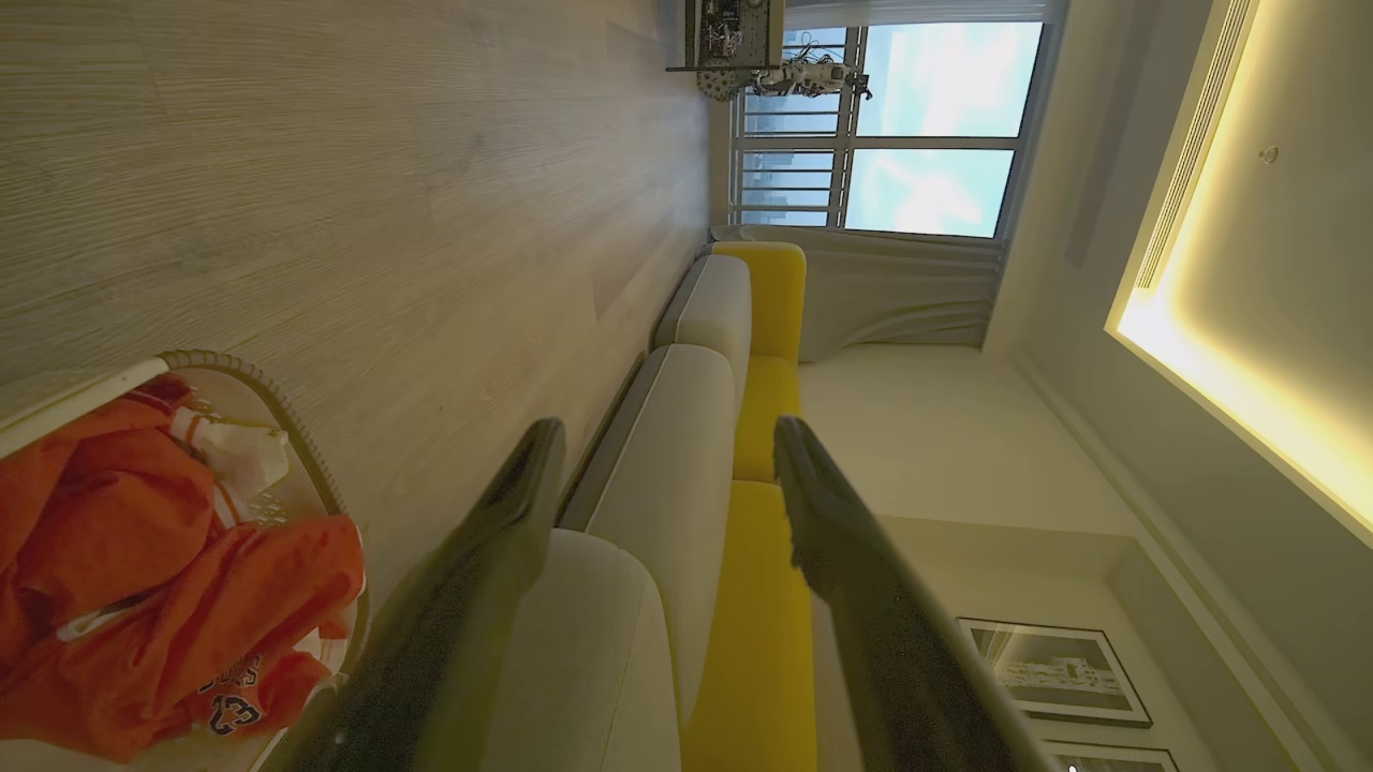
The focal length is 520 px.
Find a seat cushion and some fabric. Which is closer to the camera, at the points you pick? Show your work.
Seat cushion: pixel (774, 387), depth ≈ 286.5 cm
Fabric: pixel (898, 291), depth ≈ 380.8 cm
Compare the depths: 286.5 < 380.8
Closer to the camera: seat cushion
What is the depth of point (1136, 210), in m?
2.917
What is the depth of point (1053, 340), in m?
3.522
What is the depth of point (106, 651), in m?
0.277
